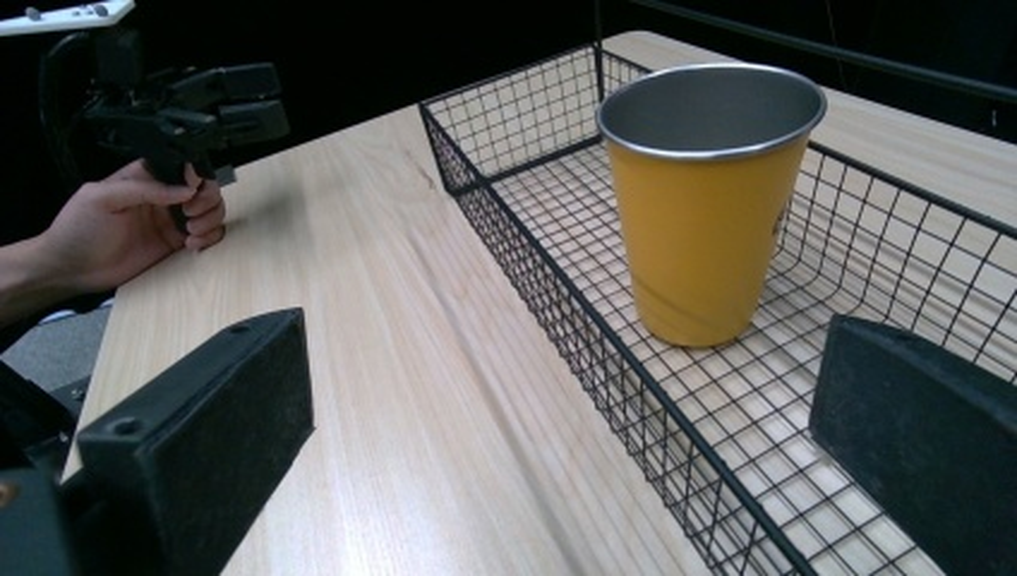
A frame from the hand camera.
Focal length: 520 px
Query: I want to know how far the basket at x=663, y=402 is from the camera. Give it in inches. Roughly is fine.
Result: 6 in
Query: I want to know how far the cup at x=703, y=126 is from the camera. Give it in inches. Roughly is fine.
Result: 10 in
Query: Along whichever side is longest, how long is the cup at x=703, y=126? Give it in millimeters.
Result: 122 mm
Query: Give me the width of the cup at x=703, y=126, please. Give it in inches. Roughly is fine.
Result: 3 in
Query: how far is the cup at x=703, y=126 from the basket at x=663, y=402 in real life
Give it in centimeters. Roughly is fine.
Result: 16 cm
